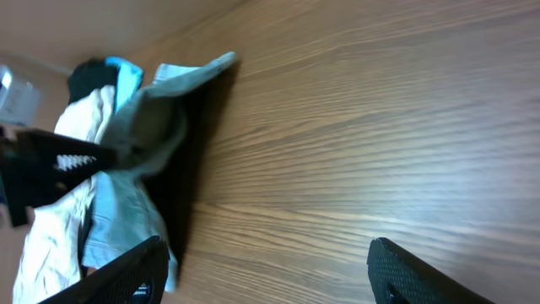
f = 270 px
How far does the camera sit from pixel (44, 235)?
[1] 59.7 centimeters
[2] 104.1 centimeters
1
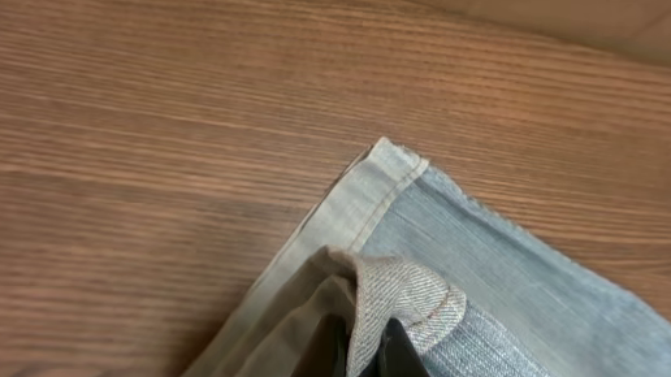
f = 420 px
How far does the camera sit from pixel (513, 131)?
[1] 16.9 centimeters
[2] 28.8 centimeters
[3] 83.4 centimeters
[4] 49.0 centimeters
2
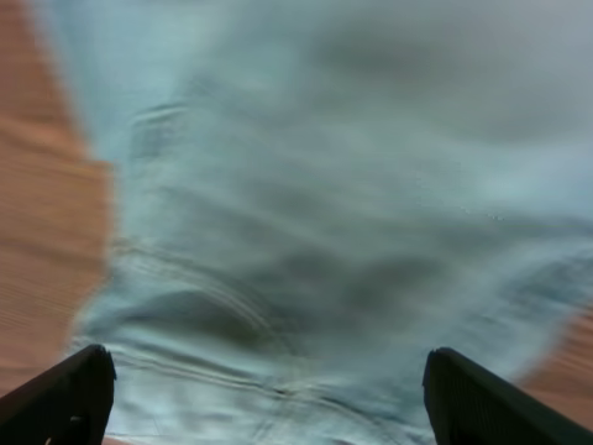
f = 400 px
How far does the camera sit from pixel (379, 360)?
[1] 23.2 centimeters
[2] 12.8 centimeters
1
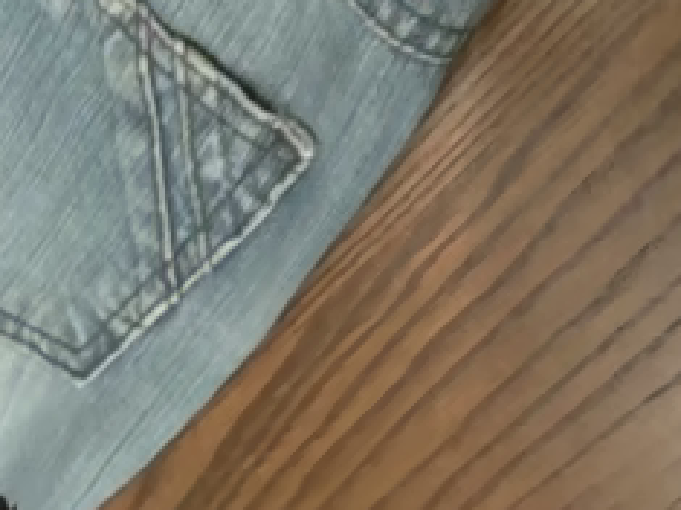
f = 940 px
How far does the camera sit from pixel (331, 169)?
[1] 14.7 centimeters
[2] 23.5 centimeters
2
